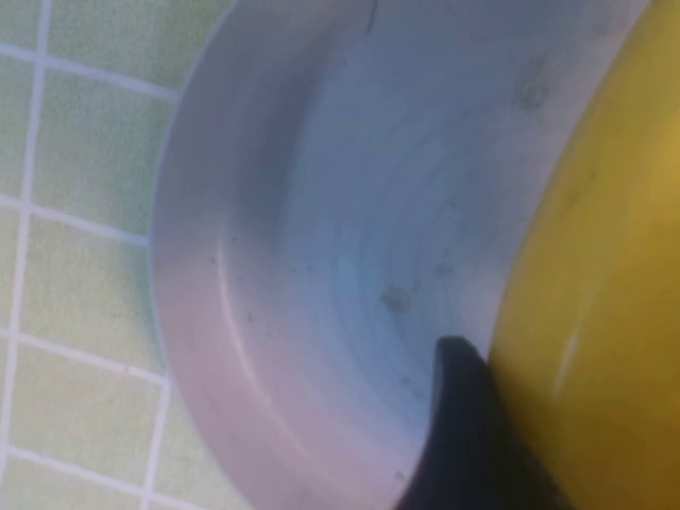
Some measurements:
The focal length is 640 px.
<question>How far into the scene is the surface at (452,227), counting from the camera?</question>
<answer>About 160 mm from the camera.</answer>
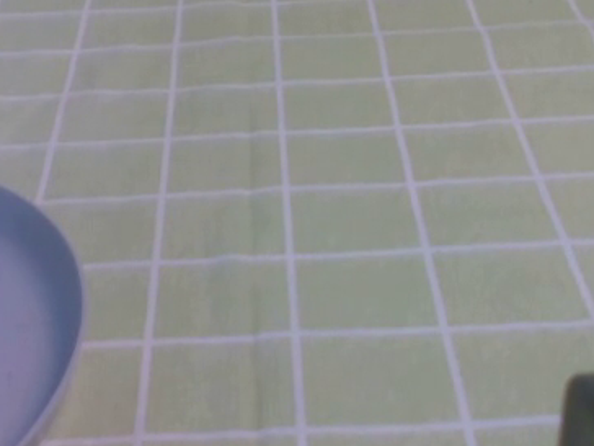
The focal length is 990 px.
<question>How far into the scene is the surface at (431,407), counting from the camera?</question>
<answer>About 293 mm from the camera.</answer>
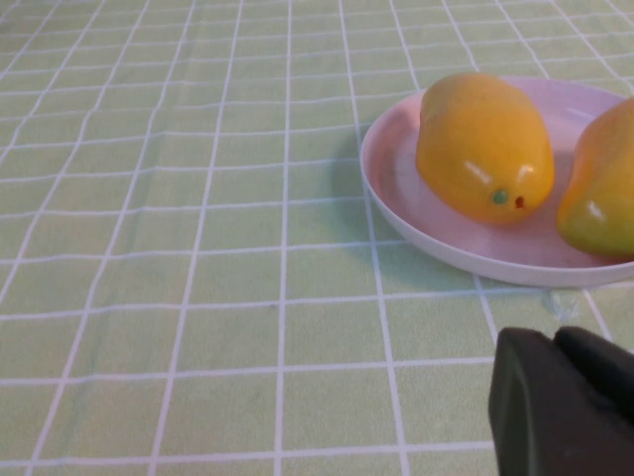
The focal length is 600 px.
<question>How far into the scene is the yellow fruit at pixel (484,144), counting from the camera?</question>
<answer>About 290 mm from the camera.</answer>
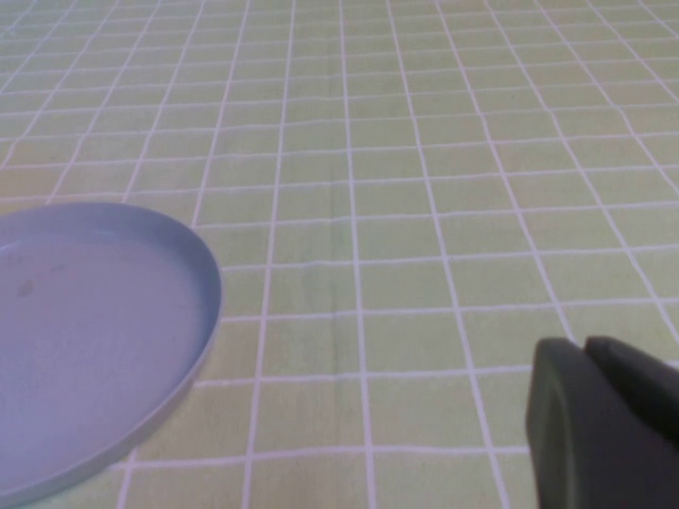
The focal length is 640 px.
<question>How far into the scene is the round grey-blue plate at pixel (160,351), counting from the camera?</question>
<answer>About 300 mm from the camera.</answer>
